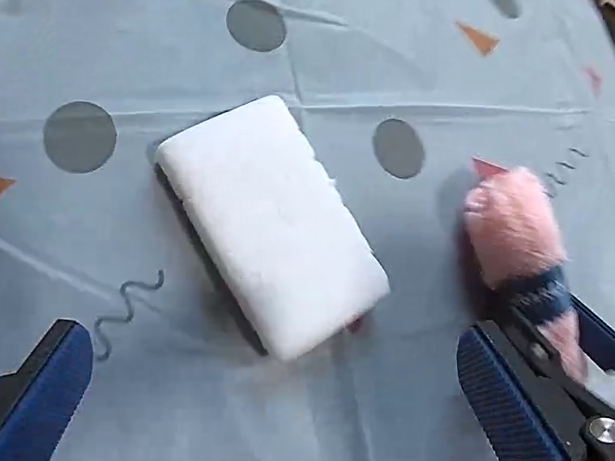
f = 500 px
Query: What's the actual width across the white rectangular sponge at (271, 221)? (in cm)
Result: Just about 5.9 centimeters.
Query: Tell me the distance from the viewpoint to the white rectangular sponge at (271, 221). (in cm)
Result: The camera is 19.1 centimeters from the white rectangular sponge at (271, 221).
